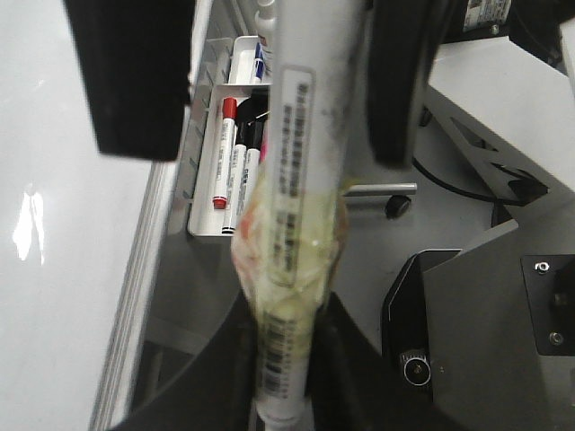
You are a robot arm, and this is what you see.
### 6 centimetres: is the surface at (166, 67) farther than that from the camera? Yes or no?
Yes

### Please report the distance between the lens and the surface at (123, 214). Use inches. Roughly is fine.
Roughly 12 inches

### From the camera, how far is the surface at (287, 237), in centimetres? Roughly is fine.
Roughly 9 centimetres

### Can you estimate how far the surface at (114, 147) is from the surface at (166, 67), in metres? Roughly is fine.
Roughly 0.02 metres

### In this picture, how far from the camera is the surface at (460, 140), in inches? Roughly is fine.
Roughly 19 inches

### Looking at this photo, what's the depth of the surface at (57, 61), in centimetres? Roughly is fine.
Roughly 30 centimetres

